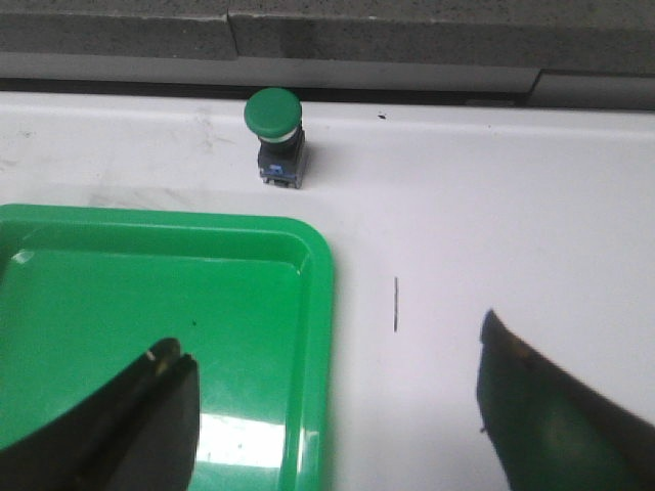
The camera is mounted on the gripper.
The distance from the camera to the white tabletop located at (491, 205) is 0.383 m.
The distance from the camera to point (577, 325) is 0.345 m.
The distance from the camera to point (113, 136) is 0.414 m.
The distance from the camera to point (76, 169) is 0.402 m.
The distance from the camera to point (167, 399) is 0.098 m.
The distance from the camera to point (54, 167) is 0.403 m.
